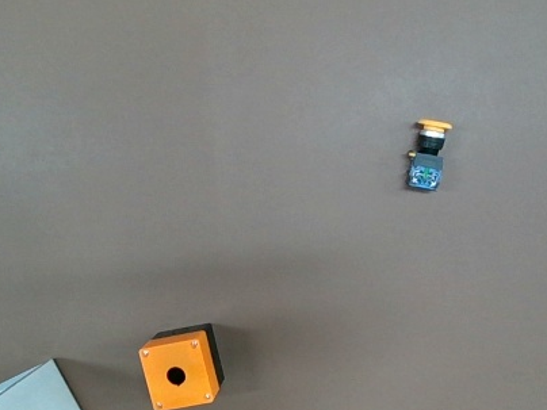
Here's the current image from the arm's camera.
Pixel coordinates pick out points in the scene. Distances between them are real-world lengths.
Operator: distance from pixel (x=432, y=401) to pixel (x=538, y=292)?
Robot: 0.187 meters
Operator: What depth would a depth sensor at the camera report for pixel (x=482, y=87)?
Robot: 0.588 meters
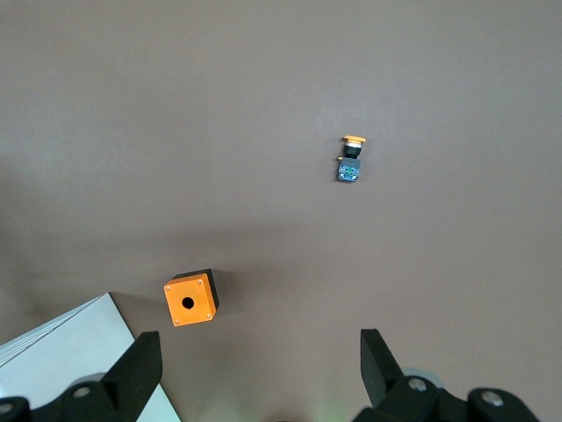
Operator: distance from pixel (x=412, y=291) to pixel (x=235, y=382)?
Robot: 0.395 meters
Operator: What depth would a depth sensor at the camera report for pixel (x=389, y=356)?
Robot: 0.123 meters
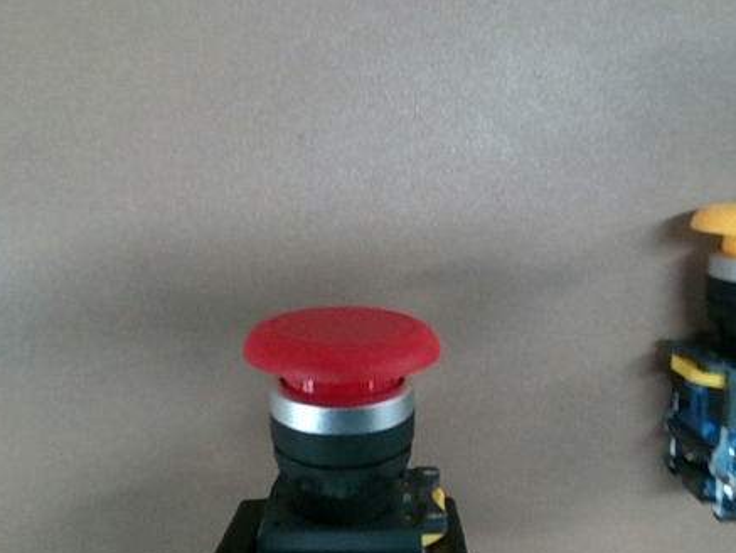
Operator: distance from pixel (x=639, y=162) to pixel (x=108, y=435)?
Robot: 0.159 meters
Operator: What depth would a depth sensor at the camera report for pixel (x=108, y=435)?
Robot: 0.177 meters
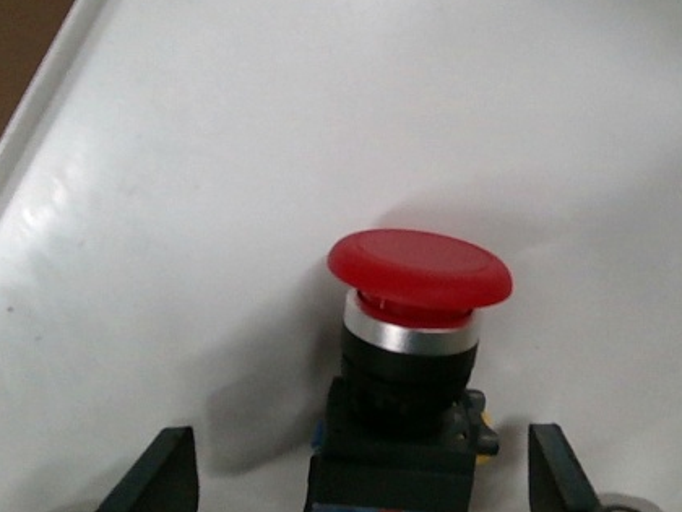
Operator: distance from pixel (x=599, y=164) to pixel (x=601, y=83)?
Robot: 0.019 meters
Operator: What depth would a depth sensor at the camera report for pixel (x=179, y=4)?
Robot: 0.140 meters
